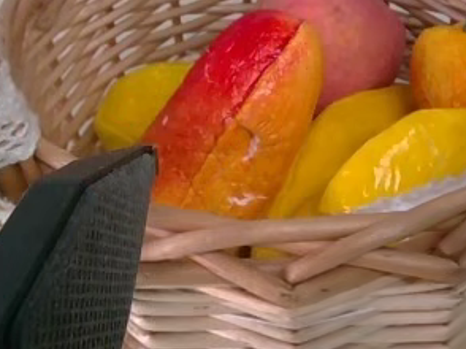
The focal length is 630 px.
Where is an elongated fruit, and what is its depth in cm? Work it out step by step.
Pixel: (248, 113)
Edge pixels: (179, 87), (300, 147)
Size in pixels = sqrt((300 - 179)^2 + (147 - 87)^2) = 135 px
Real size: about 4.5 cm
Depth = focal length * real size / size in pixels = 630 * 4.5 / 135 = 21.0 cm
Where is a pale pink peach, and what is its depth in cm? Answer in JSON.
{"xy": [339, 26], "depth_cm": 25.6}
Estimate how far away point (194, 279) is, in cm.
13.1
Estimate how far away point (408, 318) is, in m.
0.146
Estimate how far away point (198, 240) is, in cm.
12.7
